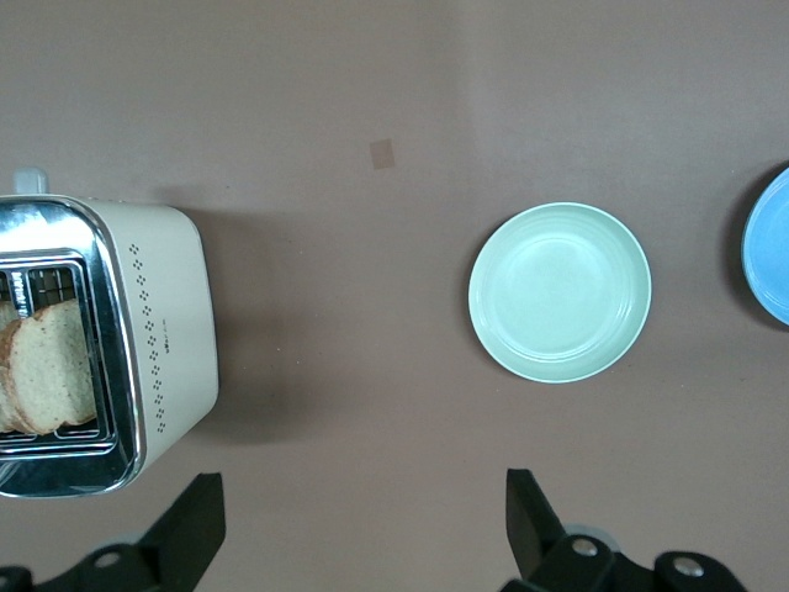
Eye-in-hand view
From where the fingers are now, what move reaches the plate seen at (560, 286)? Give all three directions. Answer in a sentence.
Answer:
Head 19.1 centimeters to the right, 4.6 centimeters up and 37.5 centimeters forward.
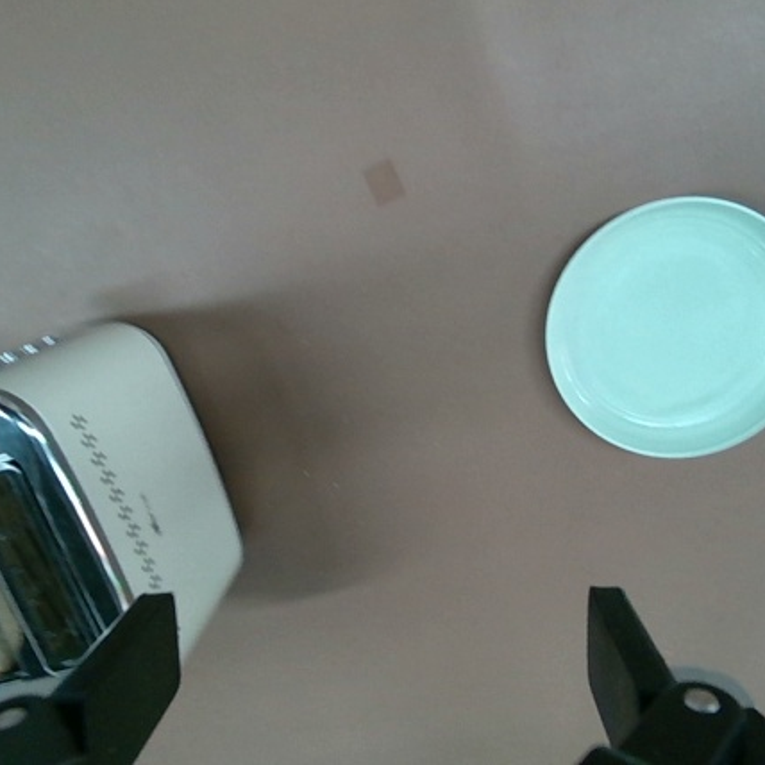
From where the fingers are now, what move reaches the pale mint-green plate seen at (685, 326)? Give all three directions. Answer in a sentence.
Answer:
Head 20.3 centimeters to the right, 4.4 centimeters up and 36.7 centimeters forward.
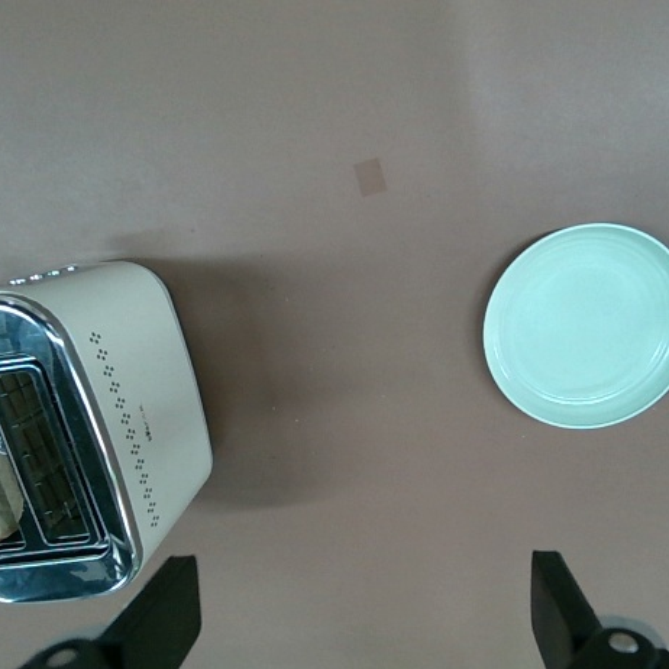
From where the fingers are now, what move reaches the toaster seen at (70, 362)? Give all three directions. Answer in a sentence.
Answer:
Head 22.0 centimeters to the left, 3.7 centimeters up and 22.3 centimeters forward.
